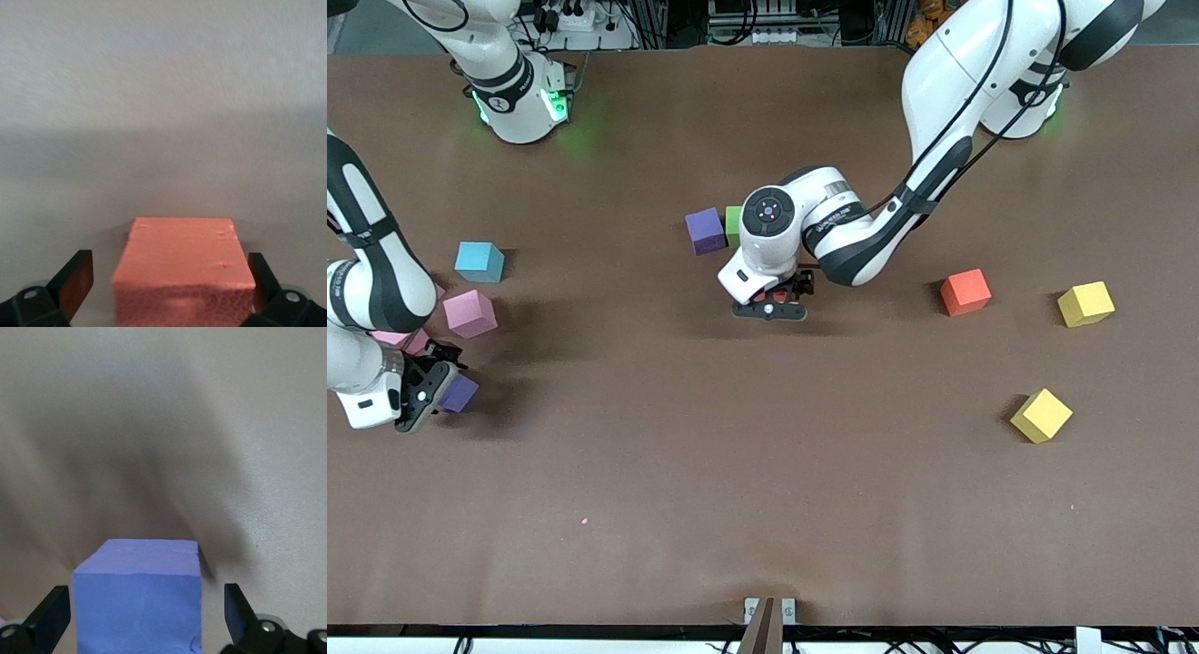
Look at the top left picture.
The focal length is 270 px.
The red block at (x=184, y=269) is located 2 inches from the end effector's fingertips.
